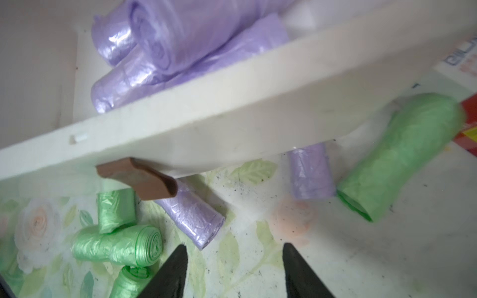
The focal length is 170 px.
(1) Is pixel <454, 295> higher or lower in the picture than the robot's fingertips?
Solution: Lower
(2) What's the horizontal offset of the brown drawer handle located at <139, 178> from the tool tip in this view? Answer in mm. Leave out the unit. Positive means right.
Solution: -46
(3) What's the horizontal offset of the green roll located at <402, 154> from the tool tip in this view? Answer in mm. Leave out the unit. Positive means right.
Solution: 131
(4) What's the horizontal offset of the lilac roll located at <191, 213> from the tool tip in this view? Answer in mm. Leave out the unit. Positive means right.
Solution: -44
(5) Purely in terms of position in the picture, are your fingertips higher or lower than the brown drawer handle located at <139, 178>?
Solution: Lower
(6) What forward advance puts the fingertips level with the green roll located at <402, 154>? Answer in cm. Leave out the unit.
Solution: 5.6
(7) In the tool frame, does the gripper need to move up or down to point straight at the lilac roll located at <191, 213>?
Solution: down
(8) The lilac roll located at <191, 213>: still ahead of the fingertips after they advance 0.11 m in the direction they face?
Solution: No
